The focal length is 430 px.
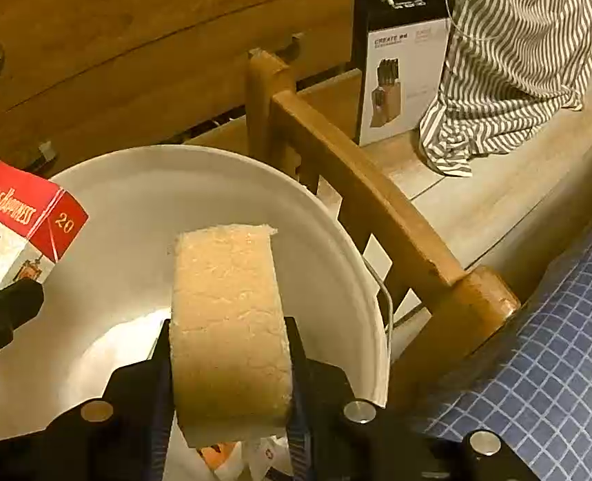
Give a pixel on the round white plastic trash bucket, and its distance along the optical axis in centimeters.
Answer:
(340,250), 21.2 centimeters

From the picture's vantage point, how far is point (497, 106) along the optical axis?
37.37 inches

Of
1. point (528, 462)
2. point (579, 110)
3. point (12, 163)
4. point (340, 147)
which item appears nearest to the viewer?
point (528, 462)

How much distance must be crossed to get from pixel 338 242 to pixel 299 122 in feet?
0.34

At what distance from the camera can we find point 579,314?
0.742 ft

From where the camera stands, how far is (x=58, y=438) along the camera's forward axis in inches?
2.52

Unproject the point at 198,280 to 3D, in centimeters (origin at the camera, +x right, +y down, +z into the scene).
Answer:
(-2.4, 1.0, 10.3)

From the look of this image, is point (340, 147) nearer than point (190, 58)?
Yes

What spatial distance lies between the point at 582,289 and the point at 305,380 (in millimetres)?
241

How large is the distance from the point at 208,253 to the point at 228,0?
20.54 inches

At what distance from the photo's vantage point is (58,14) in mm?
380

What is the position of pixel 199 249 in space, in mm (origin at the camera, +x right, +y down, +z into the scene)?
(-25, 2, 107)

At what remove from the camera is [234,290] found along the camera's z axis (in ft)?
0.34

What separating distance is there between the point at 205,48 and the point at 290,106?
344mm

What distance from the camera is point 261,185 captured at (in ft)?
0.78

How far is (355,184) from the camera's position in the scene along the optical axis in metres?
0.25

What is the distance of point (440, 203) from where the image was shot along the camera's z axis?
0.87 metres
